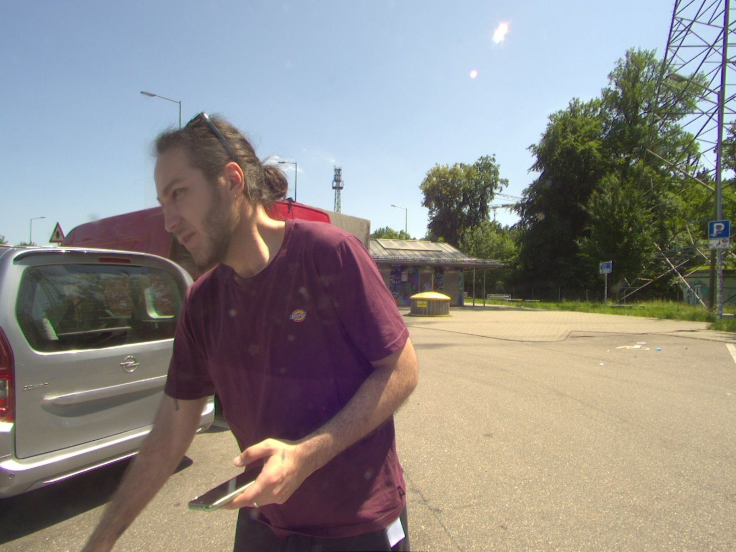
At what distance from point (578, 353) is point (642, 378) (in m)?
3.08

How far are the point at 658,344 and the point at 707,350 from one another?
1335mm

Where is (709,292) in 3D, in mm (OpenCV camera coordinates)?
(27156, 1257, 35799)

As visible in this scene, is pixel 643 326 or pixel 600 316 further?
pixel 600 316

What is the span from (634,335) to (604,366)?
7.00 meters

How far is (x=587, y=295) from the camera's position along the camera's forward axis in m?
48.6

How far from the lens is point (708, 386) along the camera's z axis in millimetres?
6798

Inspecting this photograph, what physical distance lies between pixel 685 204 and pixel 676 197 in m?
6.30

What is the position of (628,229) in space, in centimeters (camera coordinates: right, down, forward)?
(1811, -309, 3137)

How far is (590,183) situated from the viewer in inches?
1954

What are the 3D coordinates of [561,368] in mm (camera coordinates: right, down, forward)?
(3656, 1684, 8485)

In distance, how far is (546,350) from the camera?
433 inches

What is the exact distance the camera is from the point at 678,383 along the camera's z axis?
704 cm

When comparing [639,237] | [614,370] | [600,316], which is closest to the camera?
[614,370]

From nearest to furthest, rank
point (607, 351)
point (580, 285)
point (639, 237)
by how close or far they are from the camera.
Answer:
point (607, 351), point (639, 237), point (580, 285)

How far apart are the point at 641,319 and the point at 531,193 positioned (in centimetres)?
3448

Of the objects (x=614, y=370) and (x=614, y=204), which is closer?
(x=614, y=370)

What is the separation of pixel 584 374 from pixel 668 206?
4946 cm

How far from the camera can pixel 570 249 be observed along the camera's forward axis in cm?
5115

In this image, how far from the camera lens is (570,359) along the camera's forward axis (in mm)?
9485

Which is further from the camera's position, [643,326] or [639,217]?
[639,217]

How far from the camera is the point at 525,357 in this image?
9.82 metres

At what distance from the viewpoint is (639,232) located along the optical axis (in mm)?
32017
